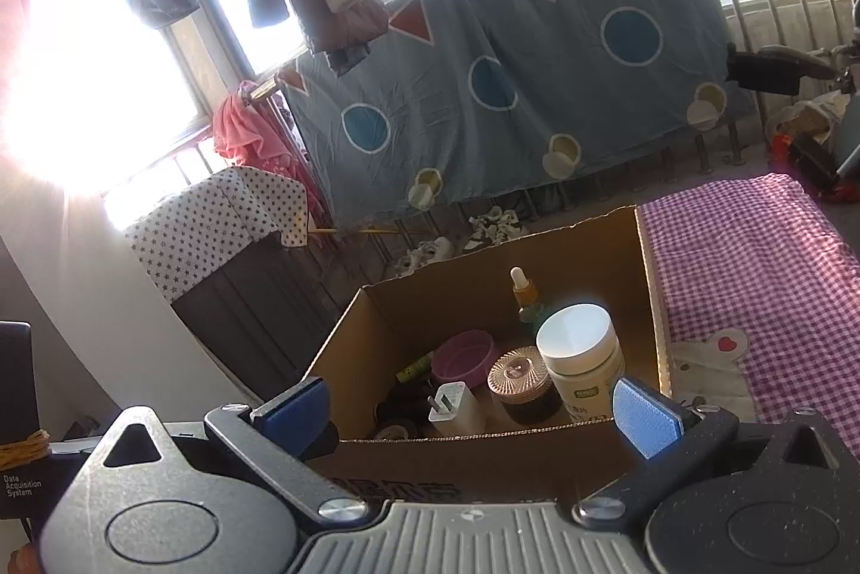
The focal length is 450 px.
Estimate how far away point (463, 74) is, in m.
1.429
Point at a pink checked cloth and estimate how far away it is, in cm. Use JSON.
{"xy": [750, 256], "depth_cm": 38.0}
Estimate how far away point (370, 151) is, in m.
1.661
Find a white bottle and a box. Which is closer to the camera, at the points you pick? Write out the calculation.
White bottle: at (577, 342), depth ≈ 25.4 cm
Box: at (597, 259), depth ≈ 38.0 cm
Compare the depths: 25.4 < 38.0
Closer to the camera: white bottle
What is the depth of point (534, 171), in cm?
158.0
